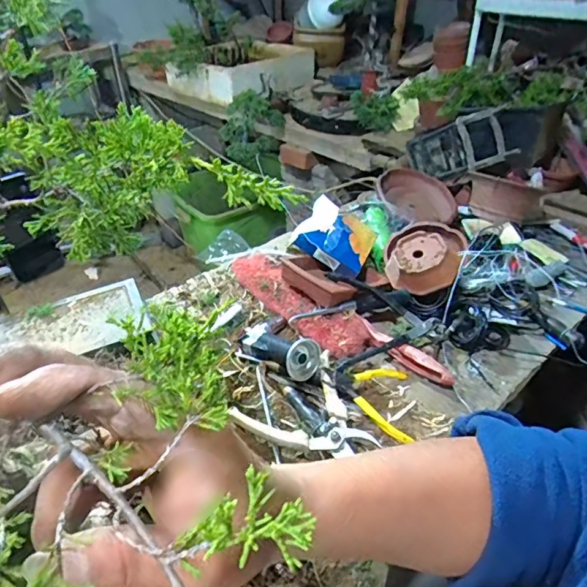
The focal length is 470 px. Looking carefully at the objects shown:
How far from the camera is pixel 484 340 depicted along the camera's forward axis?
635 millimetres

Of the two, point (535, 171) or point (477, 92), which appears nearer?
point (535, 171)

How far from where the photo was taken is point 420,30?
2.35 metres

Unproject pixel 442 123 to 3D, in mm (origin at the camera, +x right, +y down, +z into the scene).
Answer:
(339, -388, 1082)

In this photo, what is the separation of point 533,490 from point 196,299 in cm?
54.9

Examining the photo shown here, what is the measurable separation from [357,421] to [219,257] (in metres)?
0.41

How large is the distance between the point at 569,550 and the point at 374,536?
5.05 inches

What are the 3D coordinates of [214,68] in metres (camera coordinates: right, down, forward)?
(-0.251, -0.712, 1.499)

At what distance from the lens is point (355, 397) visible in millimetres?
542

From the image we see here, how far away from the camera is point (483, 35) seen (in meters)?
1.42

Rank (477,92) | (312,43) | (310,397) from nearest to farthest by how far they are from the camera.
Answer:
(310,397) → (477,92) → (312,43)

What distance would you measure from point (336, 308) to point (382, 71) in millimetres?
818

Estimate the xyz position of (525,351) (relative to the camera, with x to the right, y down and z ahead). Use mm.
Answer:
(308, 77, 630)

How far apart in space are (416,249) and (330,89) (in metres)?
0.94

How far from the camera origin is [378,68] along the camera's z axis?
1213 millimetres

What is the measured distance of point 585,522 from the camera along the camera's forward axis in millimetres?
289

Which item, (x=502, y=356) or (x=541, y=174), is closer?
(x=502, y=356)

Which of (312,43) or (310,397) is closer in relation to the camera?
(310,397)

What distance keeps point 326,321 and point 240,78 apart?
1.14 meters

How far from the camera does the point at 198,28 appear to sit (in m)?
1.83

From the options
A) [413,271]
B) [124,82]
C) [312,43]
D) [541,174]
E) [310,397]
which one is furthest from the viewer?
[124,82]

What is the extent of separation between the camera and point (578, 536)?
291 millimetres

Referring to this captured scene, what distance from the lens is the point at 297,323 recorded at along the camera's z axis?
2.190 ft
